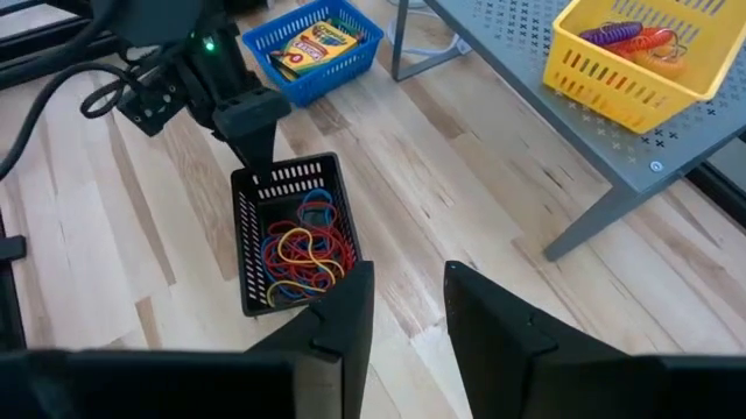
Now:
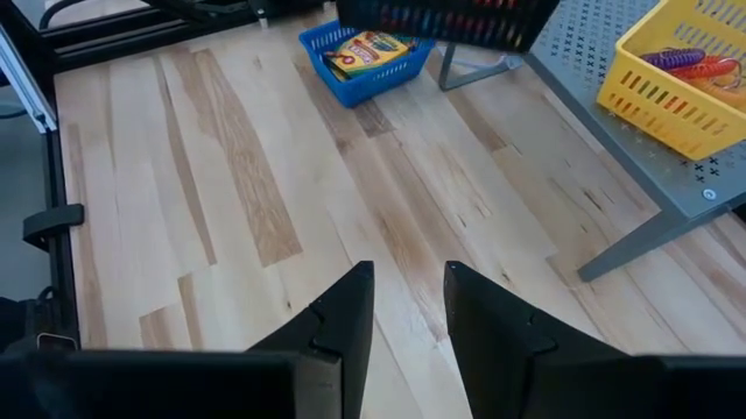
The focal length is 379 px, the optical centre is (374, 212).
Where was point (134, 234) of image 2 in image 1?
[84, 261]
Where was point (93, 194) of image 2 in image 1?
[35, 224]
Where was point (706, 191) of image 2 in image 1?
[654, 163]
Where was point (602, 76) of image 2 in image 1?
[546, 55]
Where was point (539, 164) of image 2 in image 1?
[497, 148]
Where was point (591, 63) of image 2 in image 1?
[535, 43]
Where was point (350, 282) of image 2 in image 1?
on the gripper
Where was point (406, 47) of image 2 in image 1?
[354, 39]
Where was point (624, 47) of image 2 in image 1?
[561, 25]
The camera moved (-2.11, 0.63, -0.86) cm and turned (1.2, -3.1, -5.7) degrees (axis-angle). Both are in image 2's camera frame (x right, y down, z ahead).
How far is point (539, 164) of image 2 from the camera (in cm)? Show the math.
Same point in image 1: (497, 148)
Lens distortion: small
With the camera's turn undone = (497, 148) rotated by (-1.2, 3.1, 5.7) degrees = (525, 169)
Shift in x = 525 − 539 = -14 px
Pixels from centre = 525 − 374 = 151 px
Depth = (focal length × move right − pixels from centre × move ahead) ÷ shift = (379 × (-2.11) − 151 × (-0.86)) ÷ (-14) = (-799.69 − (-129.86)) ÷ (-14) = -669.83 ÷ (-14) = 47.8 cm
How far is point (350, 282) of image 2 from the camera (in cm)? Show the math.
Same point in image 1: it moves with the camera, so can't triangulate
Estimated depth ≈ 8.7 cm
